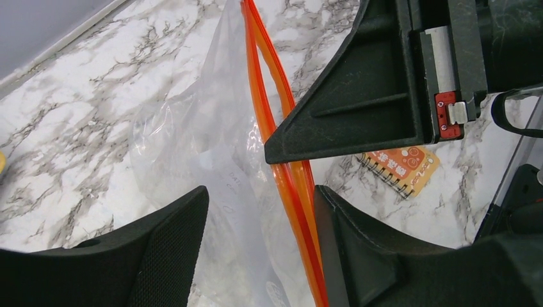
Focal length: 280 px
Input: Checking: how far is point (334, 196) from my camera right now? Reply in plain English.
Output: Measured from the camera, point (334, 196) is 125 mm away.
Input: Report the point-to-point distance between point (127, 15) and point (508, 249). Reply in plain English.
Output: The direct distance between point (127, 15) and point (508, 249) works out to 634 mm.
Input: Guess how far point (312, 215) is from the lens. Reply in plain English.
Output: The distance from the camera to point (312, 215) is 158 mm.
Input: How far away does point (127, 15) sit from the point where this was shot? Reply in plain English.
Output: Along the camera's viewing axis, point (127, 15) is 515 mm out.
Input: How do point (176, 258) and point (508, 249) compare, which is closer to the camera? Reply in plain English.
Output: In this photo, of point (176, 258) and point (508, 249), the one closer to the camera is point (508, 249).
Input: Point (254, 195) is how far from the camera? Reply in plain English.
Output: The range from the camera to point (254, 195) is 397 mm.
